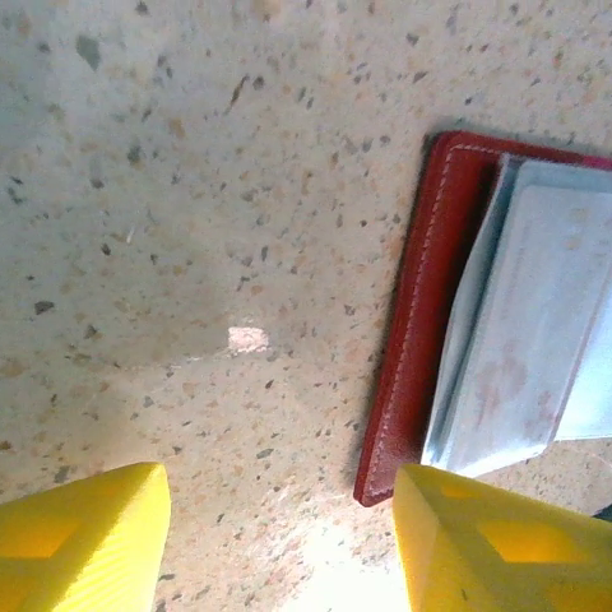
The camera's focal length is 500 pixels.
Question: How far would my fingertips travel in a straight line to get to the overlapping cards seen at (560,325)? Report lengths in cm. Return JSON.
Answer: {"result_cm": 10.7}

